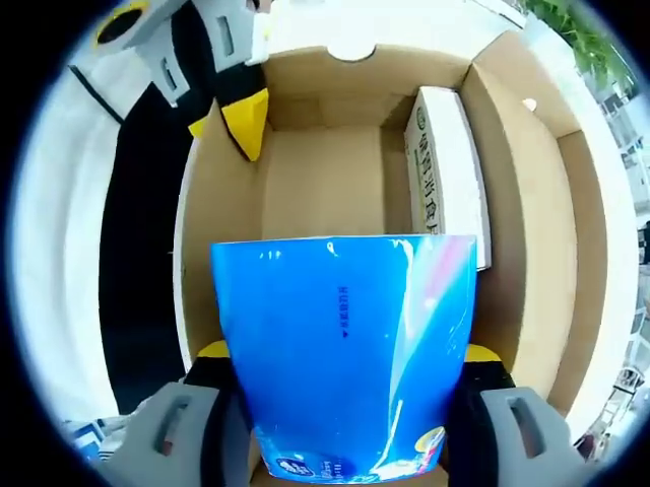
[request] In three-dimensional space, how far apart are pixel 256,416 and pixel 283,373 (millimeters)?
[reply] 29
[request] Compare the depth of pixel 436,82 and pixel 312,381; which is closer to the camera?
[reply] pixel 312,381
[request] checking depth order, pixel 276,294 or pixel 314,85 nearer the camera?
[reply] pixel 276,294
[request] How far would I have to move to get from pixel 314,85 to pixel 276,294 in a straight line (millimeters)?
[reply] 130
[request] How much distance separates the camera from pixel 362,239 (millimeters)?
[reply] 62
